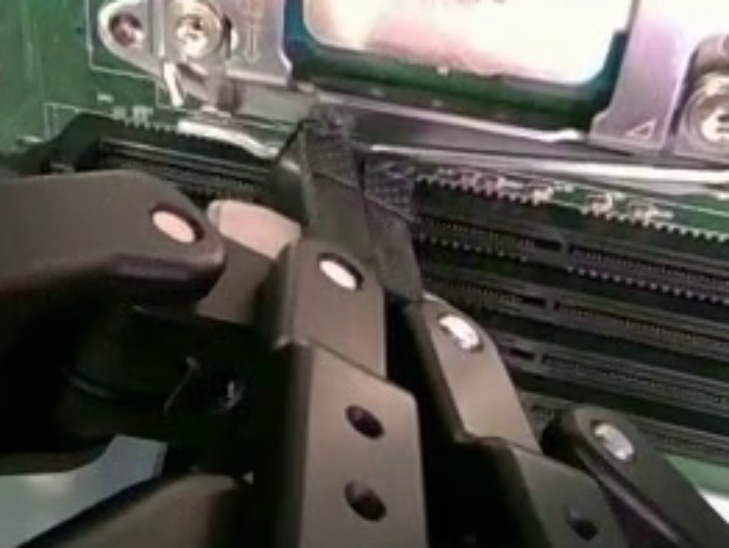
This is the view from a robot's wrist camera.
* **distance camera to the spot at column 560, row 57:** 13.9 centimeters
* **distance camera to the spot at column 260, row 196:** 15.8 centimeters
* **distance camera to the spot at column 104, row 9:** 15.7 centimeters
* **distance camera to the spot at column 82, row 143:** 16.4 centimeters
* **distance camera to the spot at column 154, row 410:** 11.0 centimeters
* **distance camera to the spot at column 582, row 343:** 16.9 centimeters
